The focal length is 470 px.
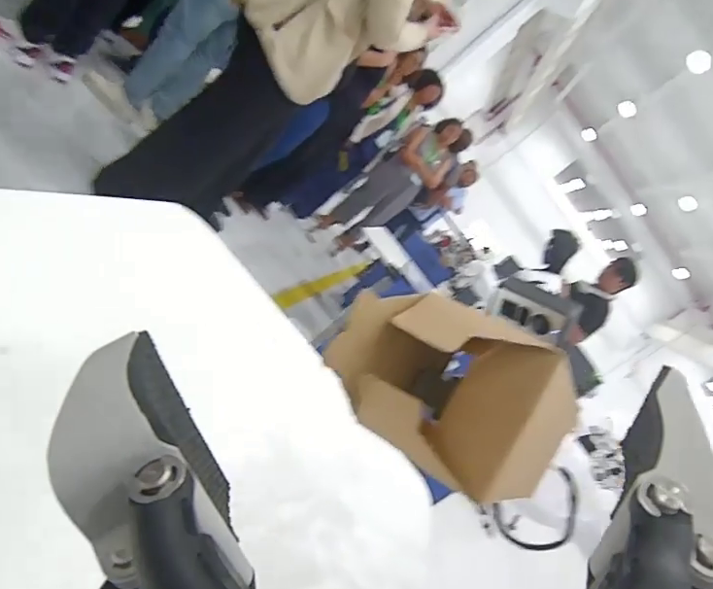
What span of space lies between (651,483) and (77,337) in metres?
0.420

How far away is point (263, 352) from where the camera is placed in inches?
24.20

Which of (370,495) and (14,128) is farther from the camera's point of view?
(14,128)

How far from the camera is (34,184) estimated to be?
169.4 centimetres

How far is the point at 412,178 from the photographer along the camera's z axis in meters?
3.839

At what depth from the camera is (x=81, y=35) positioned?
2.369 m

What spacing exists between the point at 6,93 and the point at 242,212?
1412 millimetres

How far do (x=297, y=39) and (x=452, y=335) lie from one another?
1.564 m

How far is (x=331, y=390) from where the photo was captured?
693mm

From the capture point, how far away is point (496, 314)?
372 millimetres

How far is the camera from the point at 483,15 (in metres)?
4.905

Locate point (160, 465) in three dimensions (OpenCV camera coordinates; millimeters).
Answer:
(-33, 29, 80)

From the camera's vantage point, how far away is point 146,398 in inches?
3.52

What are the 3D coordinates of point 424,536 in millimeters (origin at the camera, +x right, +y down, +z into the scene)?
(93, 336, 607)

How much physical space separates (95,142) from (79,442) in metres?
2.529

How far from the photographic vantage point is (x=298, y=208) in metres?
3.833

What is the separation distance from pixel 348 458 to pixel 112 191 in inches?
65.78

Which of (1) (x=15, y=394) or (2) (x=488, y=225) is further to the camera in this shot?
(2) (x=488, y=225)

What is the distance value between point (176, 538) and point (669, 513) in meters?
0.082

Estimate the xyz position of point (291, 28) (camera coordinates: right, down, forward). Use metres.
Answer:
(-0.194, -0.809, 1.530)

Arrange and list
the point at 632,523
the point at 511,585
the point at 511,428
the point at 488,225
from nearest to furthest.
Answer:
1. the point at 632,523
2. the point at 511,428
3. the point at 511,585
4. the point at 488,225

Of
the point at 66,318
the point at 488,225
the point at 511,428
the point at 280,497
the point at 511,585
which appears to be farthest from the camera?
the point at 488,225
